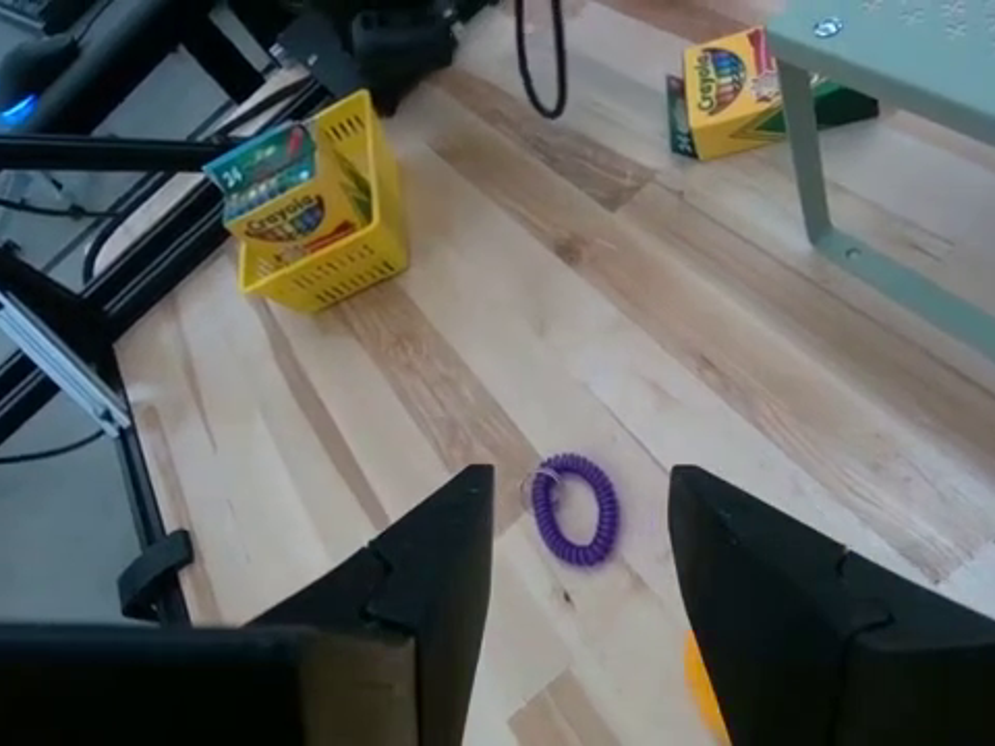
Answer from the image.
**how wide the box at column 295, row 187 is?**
Around 10 cm.

